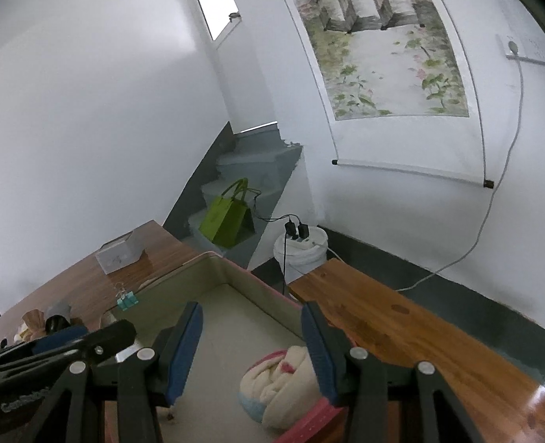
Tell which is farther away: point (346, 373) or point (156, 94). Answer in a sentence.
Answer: It's point (156, 94).
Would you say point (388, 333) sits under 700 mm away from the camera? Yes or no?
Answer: yes
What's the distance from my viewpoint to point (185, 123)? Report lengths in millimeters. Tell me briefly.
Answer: Around 1852 mm.
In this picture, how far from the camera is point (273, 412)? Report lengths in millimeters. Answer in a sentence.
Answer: I'd say 113 mm.
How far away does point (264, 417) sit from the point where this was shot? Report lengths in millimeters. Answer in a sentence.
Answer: That's 114 mm.
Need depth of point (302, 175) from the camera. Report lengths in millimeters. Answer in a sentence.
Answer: It's 1445 mm away.
